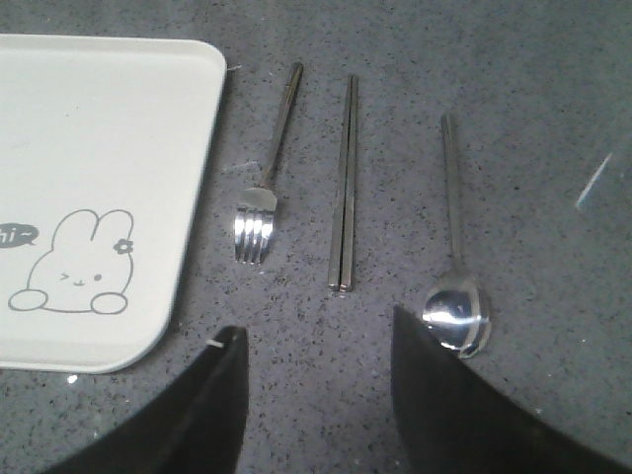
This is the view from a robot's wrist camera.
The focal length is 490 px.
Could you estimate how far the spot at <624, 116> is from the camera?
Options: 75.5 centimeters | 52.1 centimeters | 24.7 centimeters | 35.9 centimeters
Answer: 35.9 centimeters
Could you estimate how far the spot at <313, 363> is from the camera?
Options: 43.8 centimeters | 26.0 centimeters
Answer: 26.0 centimeters
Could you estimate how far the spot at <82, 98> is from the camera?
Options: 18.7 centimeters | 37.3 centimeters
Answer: 37.3 centimeters
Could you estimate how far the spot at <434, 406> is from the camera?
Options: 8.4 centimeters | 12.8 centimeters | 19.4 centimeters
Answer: 8.4 centimeters
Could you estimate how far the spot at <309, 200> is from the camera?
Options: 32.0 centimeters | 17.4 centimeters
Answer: 32.0 centimeters
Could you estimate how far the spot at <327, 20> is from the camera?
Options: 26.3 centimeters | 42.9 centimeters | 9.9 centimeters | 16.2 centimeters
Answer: 42.9 centimeters
